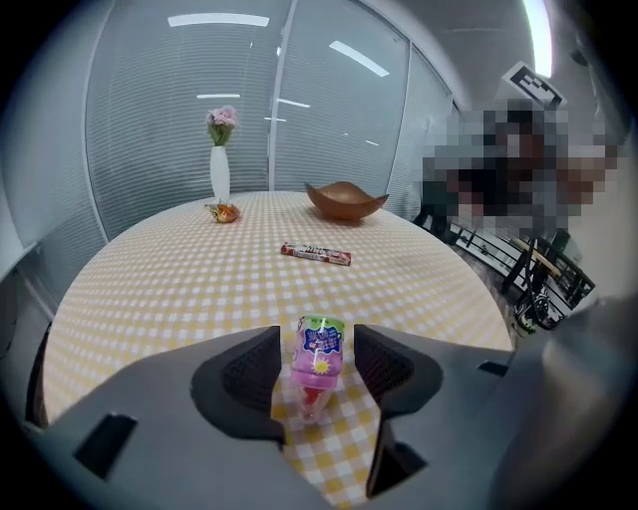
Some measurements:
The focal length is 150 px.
The point at [320, 352] to the surface at [310, 306], how far, in cm?
6.6
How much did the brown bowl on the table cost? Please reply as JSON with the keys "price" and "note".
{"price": null, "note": "The photo doesn't show what the bowl cost, so I can't tell."}
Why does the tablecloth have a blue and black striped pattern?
It's actually yellow and white checked.
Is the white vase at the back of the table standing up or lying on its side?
Standing upright
